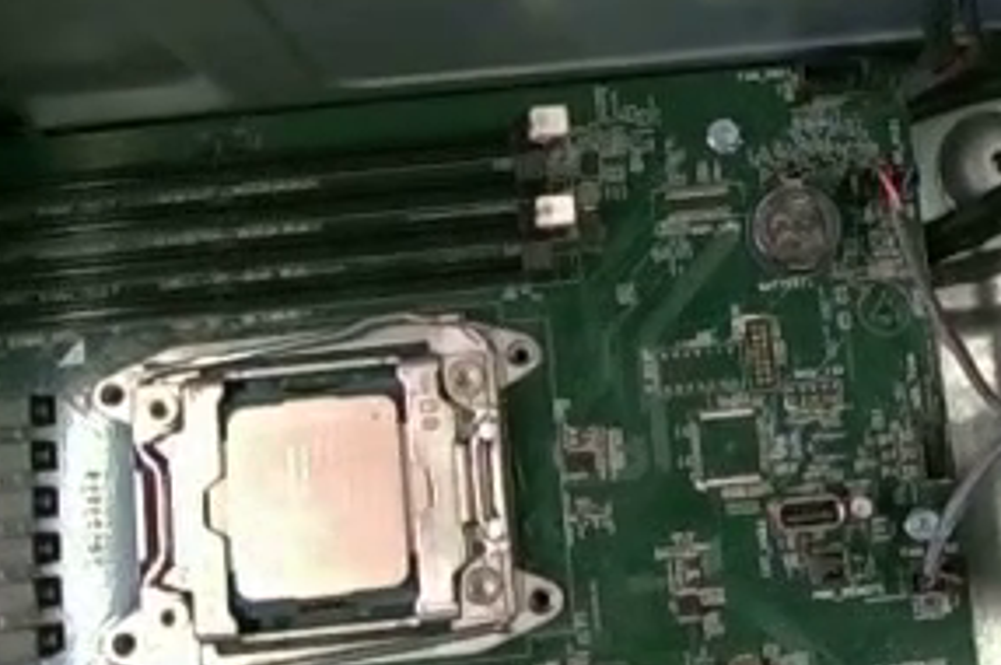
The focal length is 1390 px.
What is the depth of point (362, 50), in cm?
29.8
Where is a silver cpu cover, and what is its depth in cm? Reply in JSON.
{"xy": [320, 474], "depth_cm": 30.8}
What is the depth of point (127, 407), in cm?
31.7
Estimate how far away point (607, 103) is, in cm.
33.0
